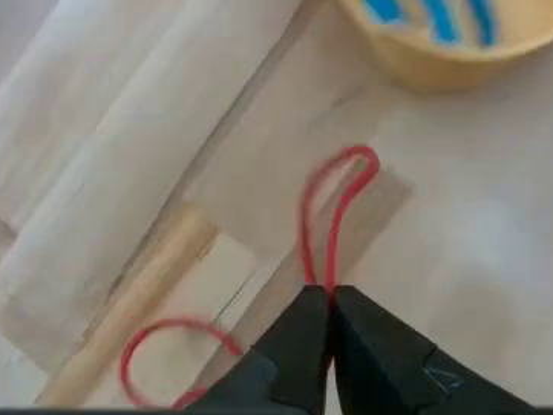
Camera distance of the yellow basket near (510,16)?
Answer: About 172 millimetres from the camera.
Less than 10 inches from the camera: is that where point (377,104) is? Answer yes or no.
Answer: Yes.
